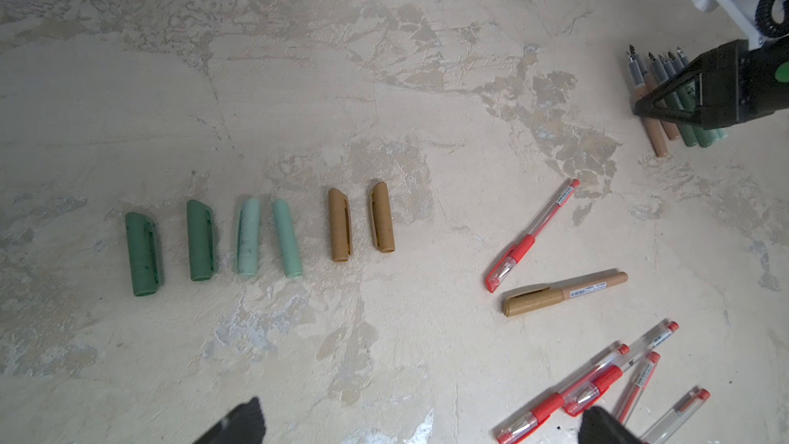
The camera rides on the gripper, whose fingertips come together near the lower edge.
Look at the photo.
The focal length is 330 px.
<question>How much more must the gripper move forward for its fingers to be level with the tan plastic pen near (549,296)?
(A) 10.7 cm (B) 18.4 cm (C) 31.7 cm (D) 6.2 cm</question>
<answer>(B) 18.4 cm</answer>
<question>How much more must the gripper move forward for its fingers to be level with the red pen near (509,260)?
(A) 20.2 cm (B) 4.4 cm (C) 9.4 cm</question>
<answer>(A) 20.2 cm</answer>
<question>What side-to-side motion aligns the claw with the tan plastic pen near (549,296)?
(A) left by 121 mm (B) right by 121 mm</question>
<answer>(B) right by 121 mm</answer>
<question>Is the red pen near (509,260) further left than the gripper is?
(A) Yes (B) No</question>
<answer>(B) No</answer>
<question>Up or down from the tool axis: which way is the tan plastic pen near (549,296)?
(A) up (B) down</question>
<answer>(B) down</answer>
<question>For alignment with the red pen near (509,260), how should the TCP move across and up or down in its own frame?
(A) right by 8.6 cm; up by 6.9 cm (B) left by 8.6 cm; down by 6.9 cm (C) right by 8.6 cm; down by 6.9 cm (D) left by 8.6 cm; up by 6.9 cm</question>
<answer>(C) right by 8.6 cm; down by 6.9 cm</answer>
